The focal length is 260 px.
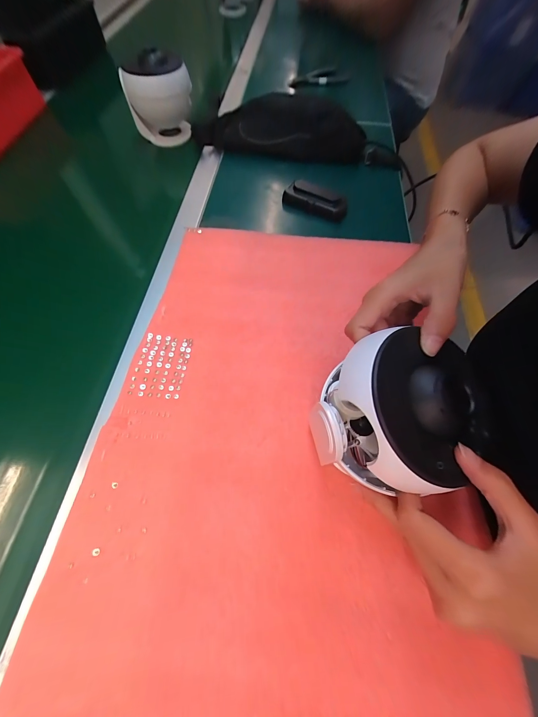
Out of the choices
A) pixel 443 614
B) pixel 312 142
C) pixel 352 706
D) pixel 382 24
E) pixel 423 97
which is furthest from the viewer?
pixel 423 97

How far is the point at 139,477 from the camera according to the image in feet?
0.842

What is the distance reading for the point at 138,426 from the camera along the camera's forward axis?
27.7 cm

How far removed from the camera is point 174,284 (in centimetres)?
36.2

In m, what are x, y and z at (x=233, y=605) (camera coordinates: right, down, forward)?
(-0.029, 0.205, 0.216)

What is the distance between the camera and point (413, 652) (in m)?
0.211

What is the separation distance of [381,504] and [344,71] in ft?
3.040

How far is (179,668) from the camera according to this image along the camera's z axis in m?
0.200

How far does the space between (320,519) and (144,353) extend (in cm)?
26.1

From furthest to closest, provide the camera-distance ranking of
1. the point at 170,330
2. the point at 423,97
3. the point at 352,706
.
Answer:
the point at 423,97 → the point at 170,330 → the point at 352,706

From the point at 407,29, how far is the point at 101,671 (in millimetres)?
1318

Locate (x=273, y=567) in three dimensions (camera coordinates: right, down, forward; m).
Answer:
(0.004, 0.183, 0.228)

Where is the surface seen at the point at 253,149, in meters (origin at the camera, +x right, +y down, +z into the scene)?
(-0.030, -0.416, 0.518)

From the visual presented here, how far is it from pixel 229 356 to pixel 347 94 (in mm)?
766

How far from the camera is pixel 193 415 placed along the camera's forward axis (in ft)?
0.930

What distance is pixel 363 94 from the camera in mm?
674

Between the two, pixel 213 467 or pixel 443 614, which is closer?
pixel 443 614

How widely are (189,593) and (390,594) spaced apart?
170 mm

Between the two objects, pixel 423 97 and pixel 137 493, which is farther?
pixel 423 97

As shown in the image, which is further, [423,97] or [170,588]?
[423,97]

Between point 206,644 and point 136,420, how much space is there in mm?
199

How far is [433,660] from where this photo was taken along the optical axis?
209mm

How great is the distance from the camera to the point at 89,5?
2.629ft
